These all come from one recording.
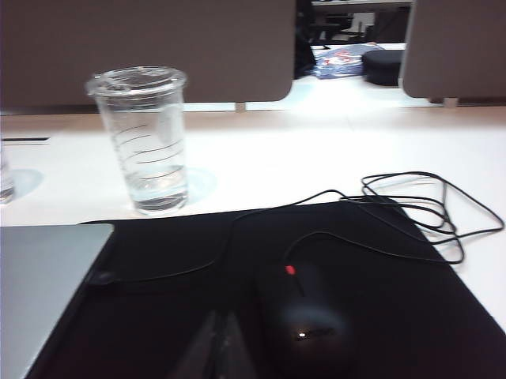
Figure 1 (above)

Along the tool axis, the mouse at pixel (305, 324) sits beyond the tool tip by 9.1 cm.
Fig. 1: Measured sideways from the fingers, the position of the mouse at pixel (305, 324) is 3.8 cm right.
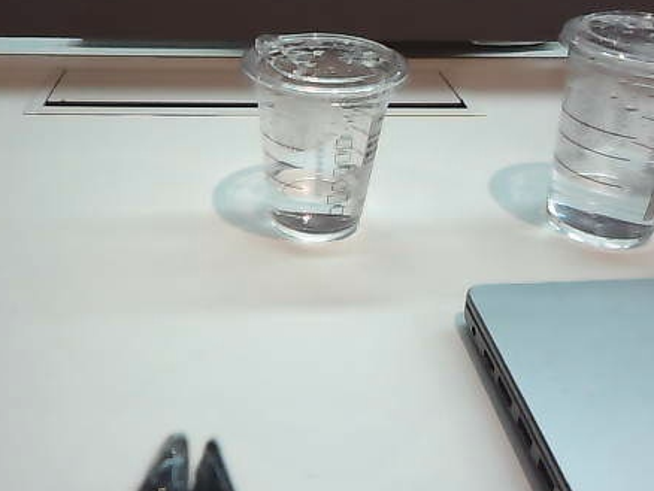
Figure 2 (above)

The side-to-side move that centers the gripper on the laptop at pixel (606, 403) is 15.0 cm right.
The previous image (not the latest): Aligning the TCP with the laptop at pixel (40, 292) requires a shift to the left.
